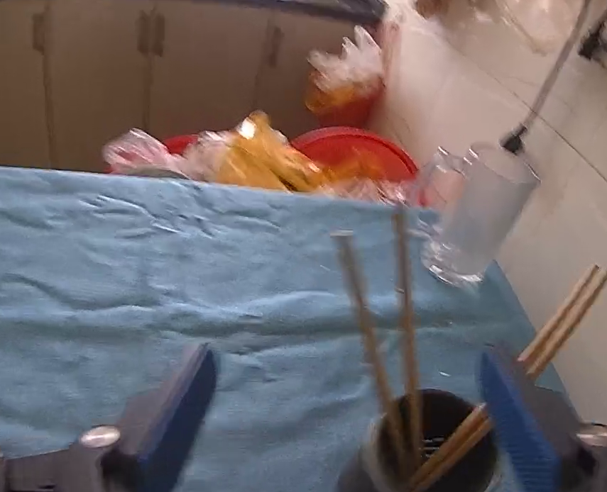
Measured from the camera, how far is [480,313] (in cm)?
44.9

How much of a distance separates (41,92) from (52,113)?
0.283ft

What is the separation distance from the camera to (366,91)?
1163 millimetres

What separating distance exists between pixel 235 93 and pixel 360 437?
124.5 cm

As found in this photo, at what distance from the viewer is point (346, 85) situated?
113.1 centimetres

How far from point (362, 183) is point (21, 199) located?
624mm

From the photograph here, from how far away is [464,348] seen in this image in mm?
408

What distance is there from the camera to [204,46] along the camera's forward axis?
122.6cm

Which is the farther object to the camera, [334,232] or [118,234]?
[334,232]

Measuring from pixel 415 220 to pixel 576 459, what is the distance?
49.7cm

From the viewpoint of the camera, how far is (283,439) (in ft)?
1.001

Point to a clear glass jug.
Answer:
(477,214)

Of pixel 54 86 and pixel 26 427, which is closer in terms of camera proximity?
pixel 26 427

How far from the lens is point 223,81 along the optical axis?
1.317 m

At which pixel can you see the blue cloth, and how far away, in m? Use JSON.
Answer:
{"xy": [69, 299], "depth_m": 0.350}

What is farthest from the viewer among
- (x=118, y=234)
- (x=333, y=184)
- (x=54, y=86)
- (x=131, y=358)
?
(x=54, y=86)

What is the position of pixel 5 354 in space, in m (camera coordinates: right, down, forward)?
(-0.248, 0.089, 0.291)

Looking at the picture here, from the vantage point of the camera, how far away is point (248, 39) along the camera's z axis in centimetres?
123.2

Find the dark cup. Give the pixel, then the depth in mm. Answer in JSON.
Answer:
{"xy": [417, 477], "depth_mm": 240}

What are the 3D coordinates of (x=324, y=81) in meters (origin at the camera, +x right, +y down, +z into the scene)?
(0.053, -0.453, 1.145)
